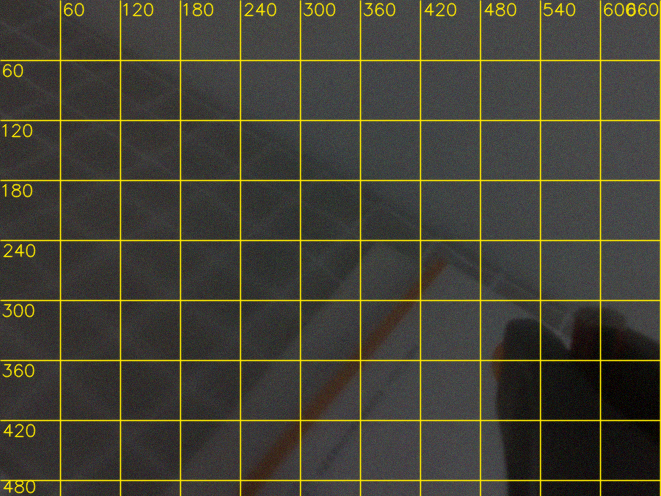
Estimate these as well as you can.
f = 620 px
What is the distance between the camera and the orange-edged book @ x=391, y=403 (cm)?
29.9
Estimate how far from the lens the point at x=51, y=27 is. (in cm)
51.7
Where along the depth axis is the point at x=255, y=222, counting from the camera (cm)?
39.4
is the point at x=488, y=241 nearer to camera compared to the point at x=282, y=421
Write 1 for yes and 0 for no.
0
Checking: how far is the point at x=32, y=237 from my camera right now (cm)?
35.4
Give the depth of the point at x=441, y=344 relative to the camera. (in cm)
32.8
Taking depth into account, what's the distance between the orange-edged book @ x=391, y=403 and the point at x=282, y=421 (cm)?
5.3
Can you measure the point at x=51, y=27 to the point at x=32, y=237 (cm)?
24.8
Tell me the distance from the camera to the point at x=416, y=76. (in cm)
37.6
